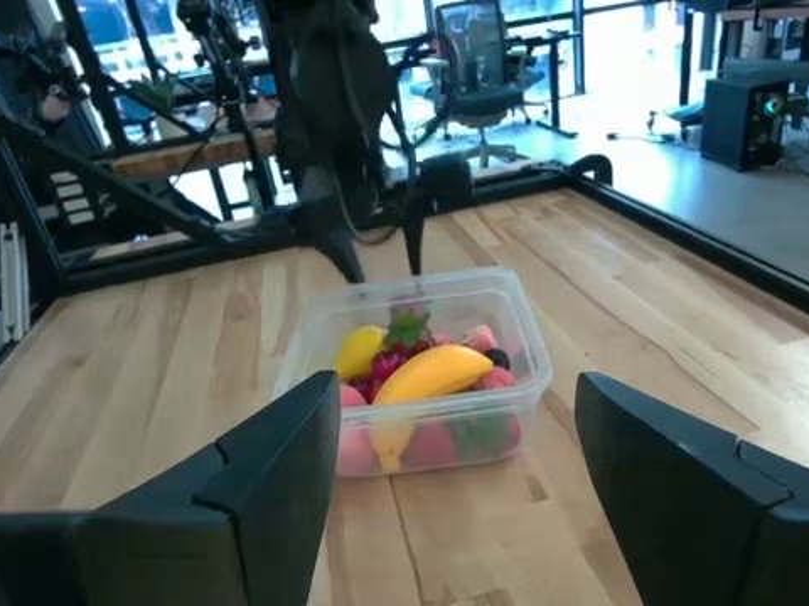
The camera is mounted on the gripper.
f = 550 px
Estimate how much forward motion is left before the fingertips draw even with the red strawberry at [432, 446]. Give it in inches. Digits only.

7.2

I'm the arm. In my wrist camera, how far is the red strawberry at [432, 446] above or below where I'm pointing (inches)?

5.6 down

